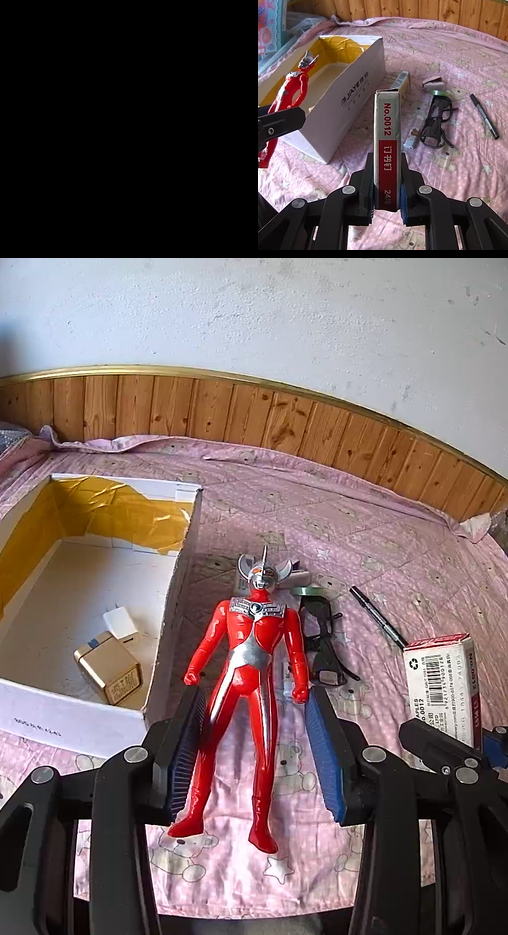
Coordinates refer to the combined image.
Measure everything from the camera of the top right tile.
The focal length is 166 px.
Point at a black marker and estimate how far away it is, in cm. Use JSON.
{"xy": [483, 113], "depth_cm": 33.9}
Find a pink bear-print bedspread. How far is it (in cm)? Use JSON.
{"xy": [507, 152], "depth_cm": 27.6}
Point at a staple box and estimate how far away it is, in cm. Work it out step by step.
Pixel: (387, 135)
Endpoints: (373, 149), (401, 150)
Apparent size = √((401 − 373)² + (150 − 149)²) = 28 px
Physical size ≈ 1.5 cm
Depth = focal length × physical size ÷ apparent size = 166 × 1.5 ÷ 28 = 8.9 cm
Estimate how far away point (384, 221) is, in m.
0.227
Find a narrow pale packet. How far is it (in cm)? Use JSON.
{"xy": [402, 83], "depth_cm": 36.7}
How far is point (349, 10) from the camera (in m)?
0.740
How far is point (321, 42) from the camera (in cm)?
46.9
